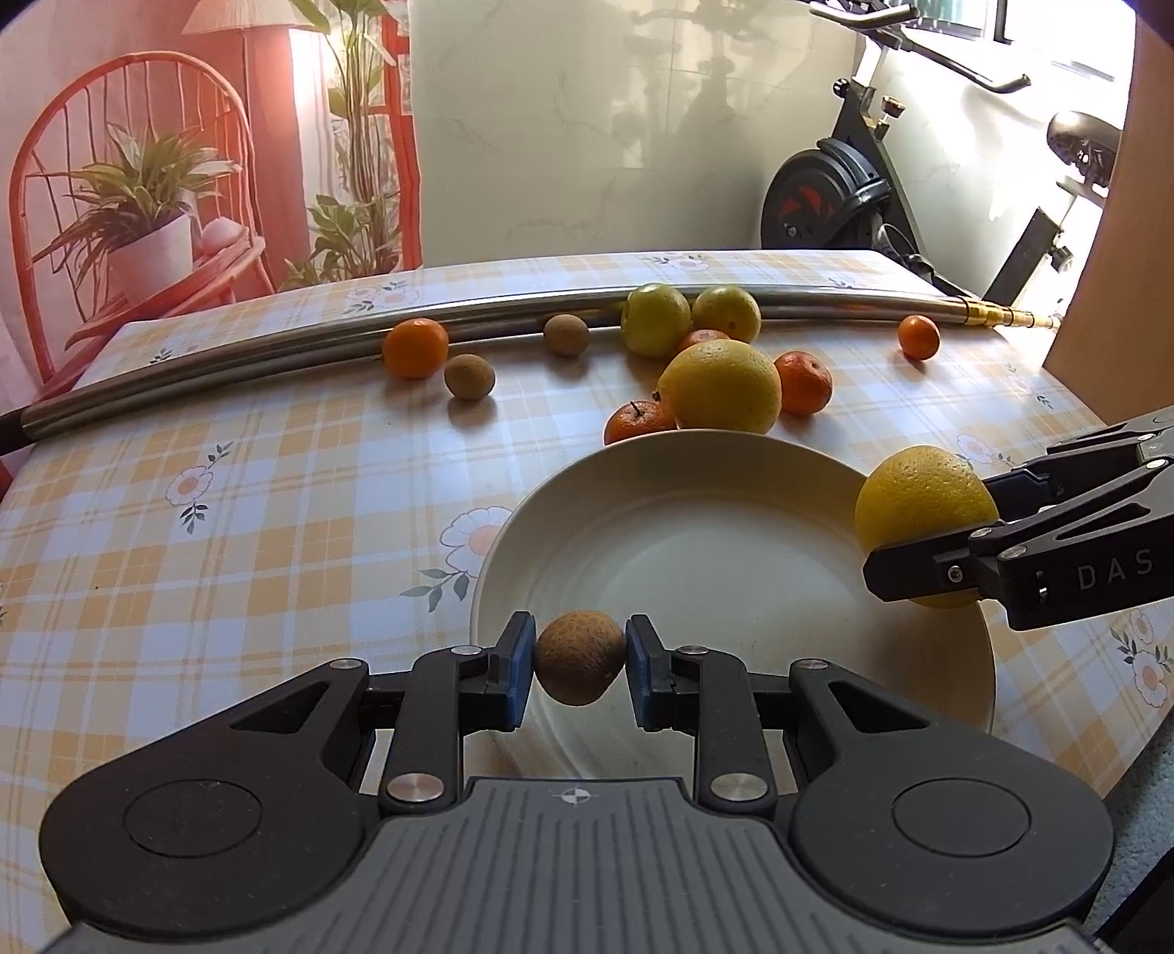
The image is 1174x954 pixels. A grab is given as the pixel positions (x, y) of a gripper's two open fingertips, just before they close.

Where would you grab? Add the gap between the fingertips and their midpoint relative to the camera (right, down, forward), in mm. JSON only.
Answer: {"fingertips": [[407, 402], [532, 378]], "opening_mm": 72, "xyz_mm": [-59, -60, 300]}

